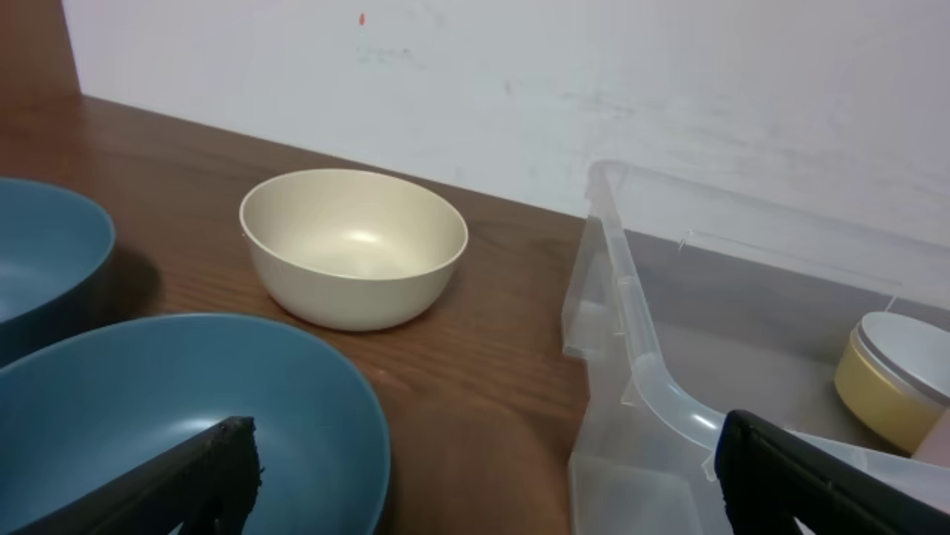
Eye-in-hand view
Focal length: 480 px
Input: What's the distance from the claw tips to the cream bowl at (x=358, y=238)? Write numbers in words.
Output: thirty-seven centimetres
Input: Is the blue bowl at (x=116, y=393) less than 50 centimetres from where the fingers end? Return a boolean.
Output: true
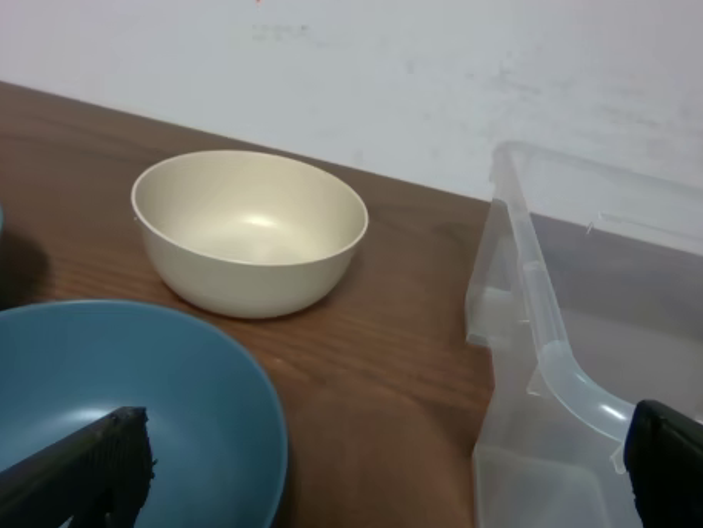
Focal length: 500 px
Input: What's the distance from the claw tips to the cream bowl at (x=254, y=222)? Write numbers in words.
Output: thirty-six centimetres
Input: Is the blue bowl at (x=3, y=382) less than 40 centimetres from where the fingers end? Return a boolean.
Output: true
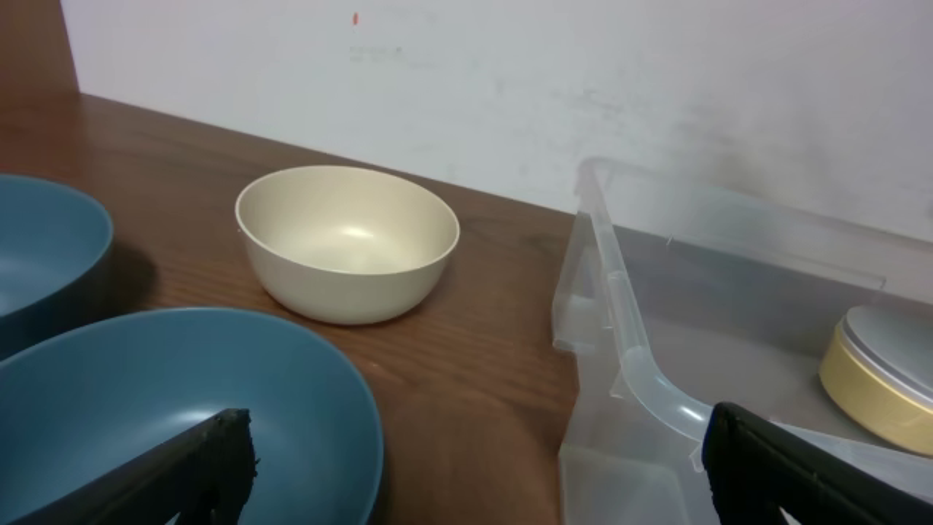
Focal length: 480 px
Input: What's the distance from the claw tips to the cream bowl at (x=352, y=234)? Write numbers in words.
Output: thirty-six centimetres
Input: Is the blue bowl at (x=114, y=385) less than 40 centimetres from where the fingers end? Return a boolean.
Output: true
